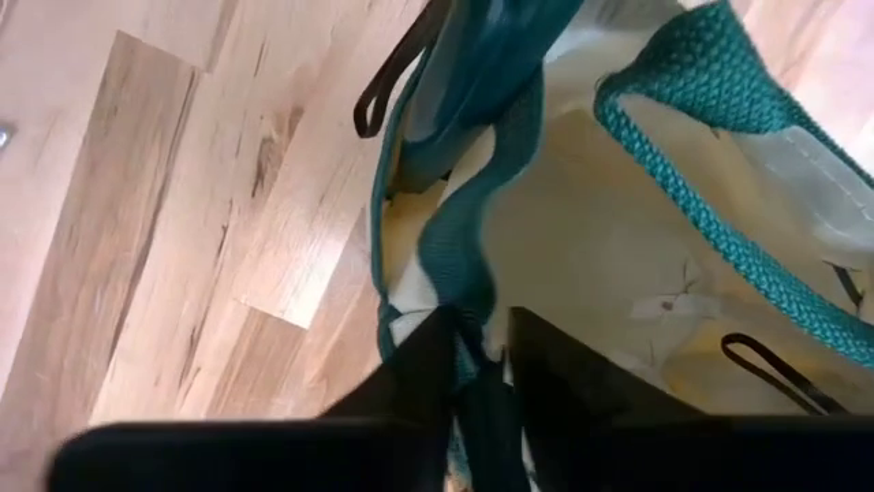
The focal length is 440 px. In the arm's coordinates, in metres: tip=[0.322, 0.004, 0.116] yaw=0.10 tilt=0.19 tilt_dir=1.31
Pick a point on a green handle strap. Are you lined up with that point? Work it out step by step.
Green handle strap: pixel (470, 295)
Spot straight below the gripper: (487, 321)
Offset right in the image ~ -0.005 m
Offset up in the image ~ 0.010 m
Image right, in the arm's axes = (cos(yaw), sin(yaw)) = (cos(0.10), sin(0.10)) = (0.995, 0.100)
Image up, in the arm's axes = (-sin(yaw), cos(yaw)) = (-0.100, 0.995)
Move = offset right * image right + offset up * image up = -0.005 * (0.995, 0.100) + 0.010 * (-0.100, 0.995) = (-0.006, 0.009) m
New position = tip + move = (0.322, 0.004) + (-0.006, 0.009) = (0.316, 0.013) m
Length of the move = sqrt((-0.006)**2 + 0.009**2) = 0.011 m
Lined up (within 0.02 m)? 0.011 < 0.02, so yes
